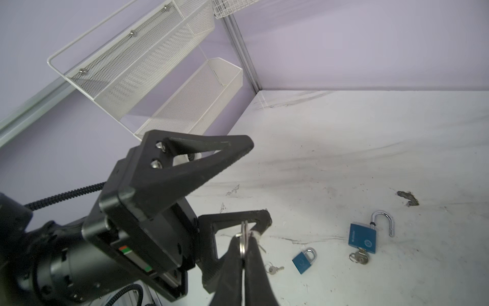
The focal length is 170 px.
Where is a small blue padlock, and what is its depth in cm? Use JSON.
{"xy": [301, 260], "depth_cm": 31.5}
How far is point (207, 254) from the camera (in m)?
0.159
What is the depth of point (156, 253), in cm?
10.1
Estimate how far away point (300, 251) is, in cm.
33.3
